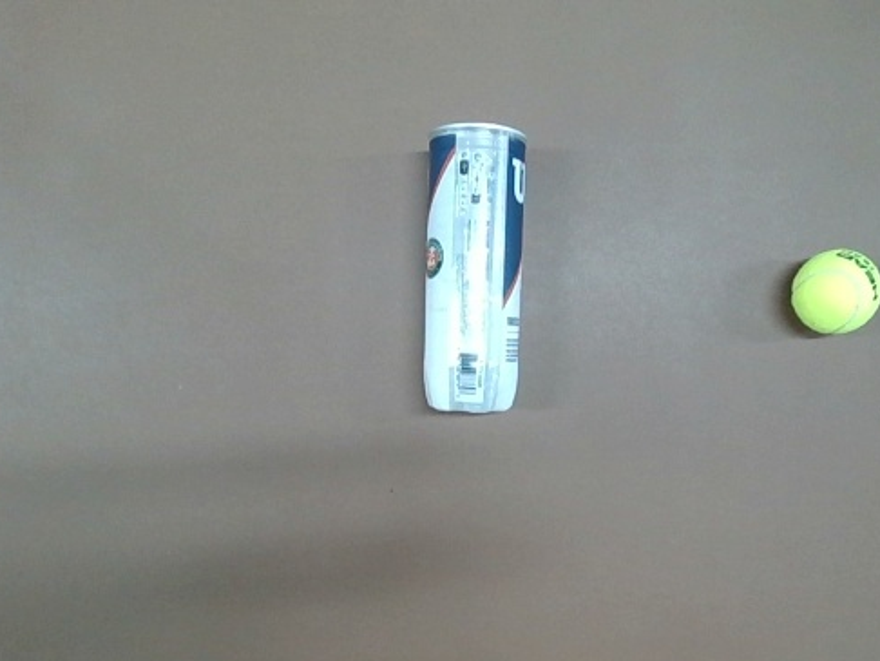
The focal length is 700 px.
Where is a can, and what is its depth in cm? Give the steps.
Location: (475, 158)
Edge pixels: (469, 412), (478, 124)
Span in the image = √((478 - 469)² + (412 - 124)²) = 288 px
Actual span ≈ 20.8 cm
Depth = focal length · actual span / span in the image = 700 · 20.8 / 288 = 50.6 cm
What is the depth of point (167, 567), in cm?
61.7
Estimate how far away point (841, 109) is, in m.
0.572
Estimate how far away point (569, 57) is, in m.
0.562
